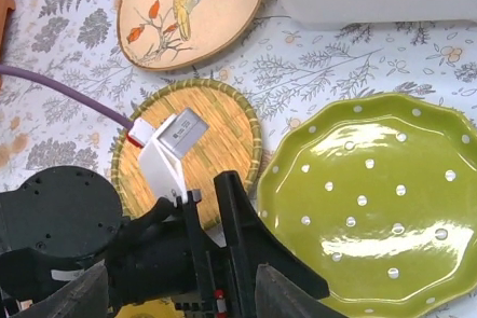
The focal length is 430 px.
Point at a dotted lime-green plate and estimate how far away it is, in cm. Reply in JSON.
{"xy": [384, 192], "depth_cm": 35.9}
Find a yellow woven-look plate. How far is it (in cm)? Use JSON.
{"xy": [231, 141], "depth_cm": 43.3}
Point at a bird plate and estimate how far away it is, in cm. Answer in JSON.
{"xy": [186, 7], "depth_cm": 50.8}
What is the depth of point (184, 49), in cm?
49.4
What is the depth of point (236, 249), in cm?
27.6
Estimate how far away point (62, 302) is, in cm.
10.7
